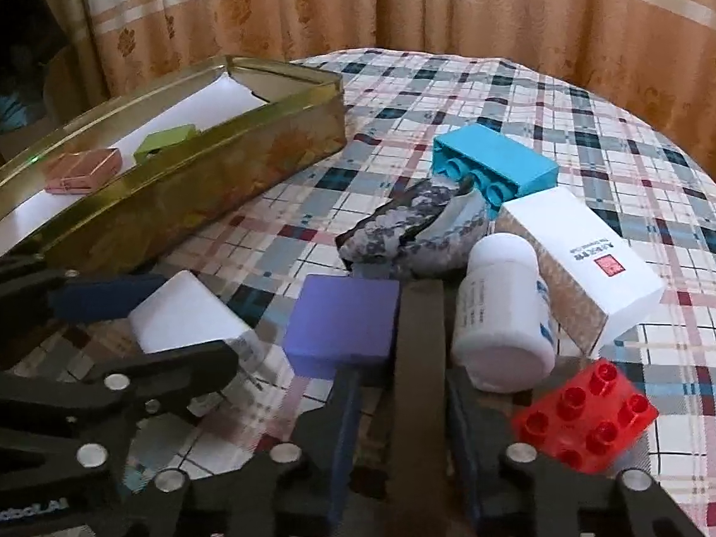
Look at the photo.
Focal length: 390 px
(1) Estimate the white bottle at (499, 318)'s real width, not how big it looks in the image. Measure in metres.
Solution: roughly 0.033m
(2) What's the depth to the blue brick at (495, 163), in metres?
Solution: roughly 0.190m
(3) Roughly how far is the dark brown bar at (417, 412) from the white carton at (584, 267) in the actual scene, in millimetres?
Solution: roughly 89mm
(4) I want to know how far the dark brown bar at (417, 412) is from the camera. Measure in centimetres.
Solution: roughly 10.5cm
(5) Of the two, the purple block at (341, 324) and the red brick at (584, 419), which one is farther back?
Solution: the purple block
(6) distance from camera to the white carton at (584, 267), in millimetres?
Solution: roughly 142mm
